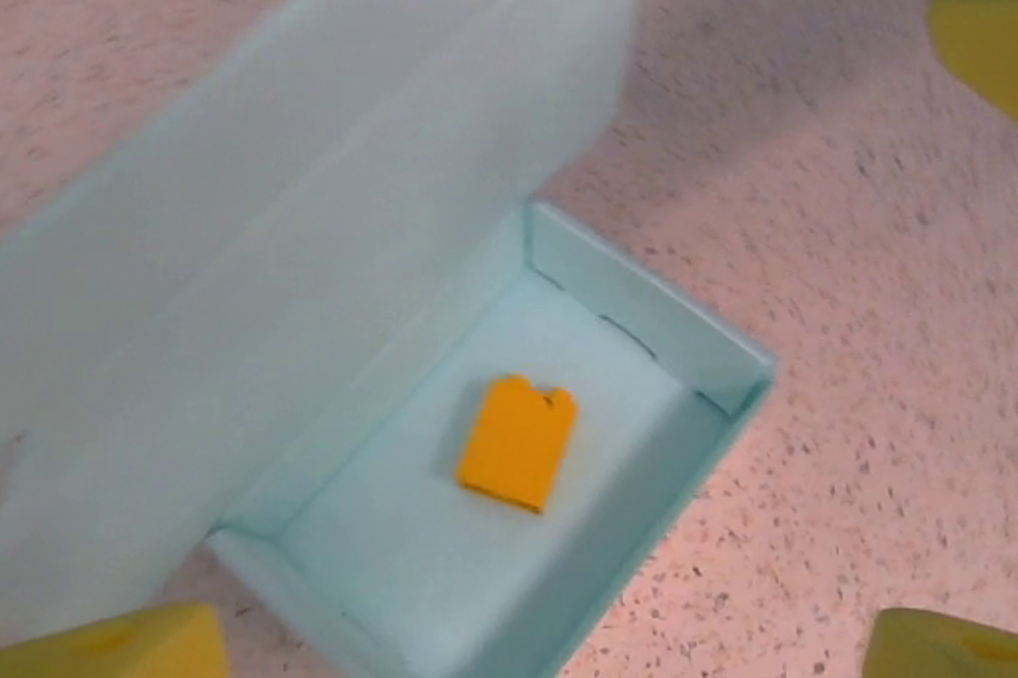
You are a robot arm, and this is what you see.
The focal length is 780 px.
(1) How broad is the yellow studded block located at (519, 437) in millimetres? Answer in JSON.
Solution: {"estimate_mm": 31}
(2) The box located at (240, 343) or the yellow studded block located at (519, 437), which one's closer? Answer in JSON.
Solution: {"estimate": "box"}
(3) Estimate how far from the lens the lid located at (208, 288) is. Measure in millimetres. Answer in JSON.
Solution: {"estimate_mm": 151}
